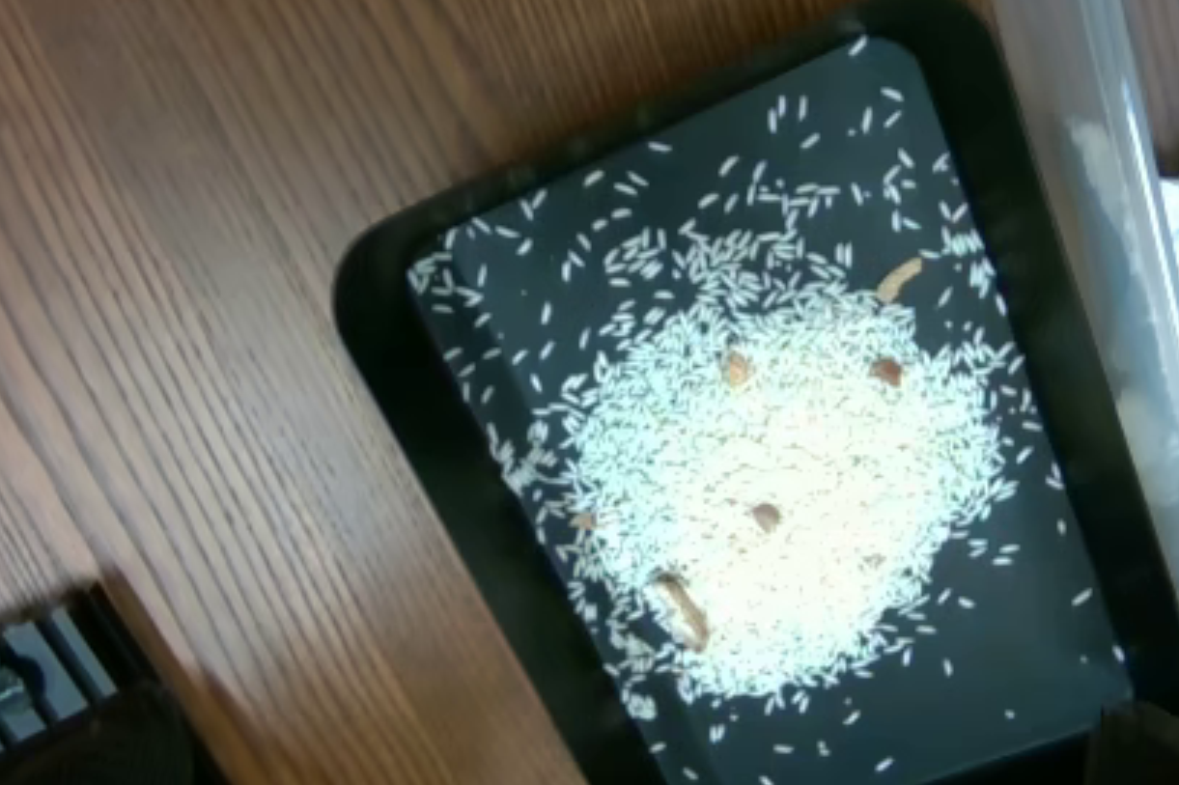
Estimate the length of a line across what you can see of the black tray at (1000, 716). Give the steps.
True span ≈ 20.8 cm
Edges: (511, 637), (1098, 367)
Span in the image = sqrt((1098 - 511)^2 + (637 - 367)^2) = 646 px
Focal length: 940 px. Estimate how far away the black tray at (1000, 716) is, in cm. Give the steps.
Distance from the camera = focal length * true span / span in the image = 940 * 20.8 / 646 = 30.3 cm
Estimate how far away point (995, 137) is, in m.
0.266
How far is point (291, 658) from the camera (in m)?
0.344
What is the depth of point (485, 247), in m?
0.291
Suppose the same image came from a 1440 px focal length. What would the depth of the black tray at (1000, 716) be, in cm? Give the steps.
Distance from the camera = focal length * true span / span in the image = 1440 * 20.8 / 646 = 46.4 cm
